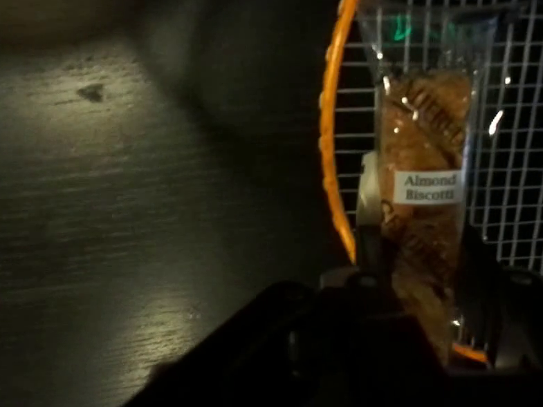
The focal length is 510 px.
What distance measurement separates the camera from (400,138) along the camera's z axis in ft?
0.460

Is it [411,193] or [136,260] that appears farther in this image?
[136,260]

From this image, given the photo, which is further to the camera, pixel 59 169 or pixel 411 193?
pixel 59 169

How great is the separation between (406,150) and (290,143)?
3.83 inches

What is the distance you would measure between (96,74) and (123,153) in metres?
0.035

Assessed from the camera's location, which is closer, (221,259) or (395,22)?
(395,22)

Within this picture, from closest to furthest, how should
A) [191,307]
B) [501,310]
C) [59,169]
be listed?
[501,310], [59,169], [191,307]

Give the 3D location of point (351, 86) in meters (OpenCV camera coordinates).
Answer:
(0.035, -0.051, 0.218)

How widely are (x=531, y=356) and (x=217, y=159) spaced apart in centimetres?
16.7

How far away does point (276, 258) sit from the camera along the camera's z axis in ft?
0.835

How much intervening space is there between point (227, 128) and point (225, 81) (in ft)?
0.069

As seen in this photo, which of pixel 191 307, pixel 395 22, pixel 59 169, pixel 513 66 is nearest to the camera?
pixel 395 22

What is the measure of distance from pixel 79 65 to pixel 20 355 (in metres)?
0.154

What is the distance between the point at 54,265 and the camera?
25.6 cm

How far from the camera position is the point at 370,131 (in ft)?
0.740

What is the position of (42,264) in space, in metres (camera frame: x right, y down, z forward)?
(-0.108, 0.029, 0.256)

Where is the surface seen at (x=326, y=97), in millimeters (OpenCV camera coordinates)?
(24, -45, 215)

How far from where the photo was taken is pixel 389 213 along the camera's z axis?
0.481 feet

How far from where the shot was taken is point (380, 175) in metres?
0.146

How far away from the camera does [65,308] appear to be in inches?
10.44

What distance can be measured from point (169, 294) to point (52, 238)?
0.060 metres

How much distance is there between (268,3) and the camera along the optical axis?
210mm

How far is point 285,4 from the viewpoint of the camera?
0.209 meters
